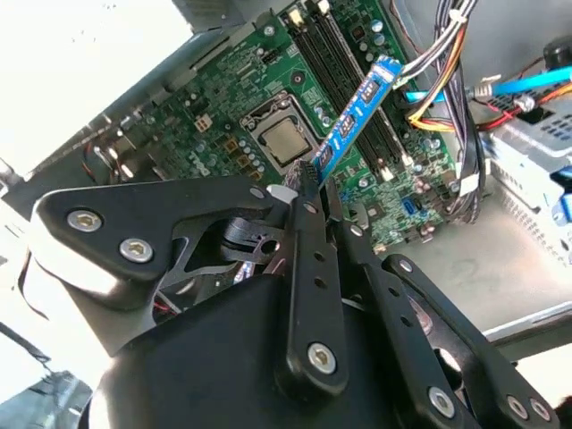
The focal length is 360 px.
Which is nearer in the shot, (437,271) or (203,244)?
(203,244)

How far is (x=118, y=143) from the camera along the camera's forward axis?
30.5cm

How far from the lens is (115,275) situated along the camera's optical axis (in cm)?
6.9

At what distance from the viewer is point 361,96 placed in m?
0.152

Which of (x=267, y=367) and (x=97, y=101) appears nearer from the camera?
(x=267, y=367)

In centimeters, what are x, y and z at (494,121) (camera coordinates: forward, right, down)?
(25.1, 15.0, -6.4)

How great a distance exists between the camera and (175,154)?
337 mm

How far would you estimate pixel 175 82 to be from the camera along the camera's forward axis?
307 mm

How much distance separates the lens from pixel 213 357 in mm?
65

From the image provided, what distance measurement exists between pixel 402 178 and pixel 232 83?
0.178 meters

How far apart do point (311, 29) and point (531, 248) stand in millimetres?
245

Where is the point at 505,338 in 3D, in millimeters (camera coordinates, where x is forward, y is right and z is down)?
(220, 138, 79)

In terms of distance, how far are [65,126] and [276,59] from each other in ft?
0.568

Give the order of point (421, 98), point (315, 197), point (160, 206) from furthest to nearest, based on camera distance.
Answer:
1. point (421, 98)
2. point (315, 197)
3. point (160, 206)

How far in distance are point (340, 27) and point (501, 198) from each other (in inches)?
7.91

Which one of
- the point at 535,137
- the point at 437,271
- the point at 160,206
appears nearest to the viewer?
the point at 160,206

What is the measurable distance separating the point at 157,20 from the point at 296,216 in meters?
0.110

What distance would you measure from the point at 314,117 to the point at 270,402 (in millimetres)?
278

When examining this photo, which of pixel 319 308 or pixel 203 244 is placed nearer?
pixel 319 308

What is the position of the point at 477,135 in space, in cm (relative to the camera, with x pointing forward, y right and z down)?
(25.5, 14.0, -5.5)

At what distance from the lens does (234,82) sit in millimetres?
302

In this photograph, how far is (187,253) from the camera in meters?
0.099

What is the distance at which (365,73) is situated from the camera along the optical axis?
0.283m
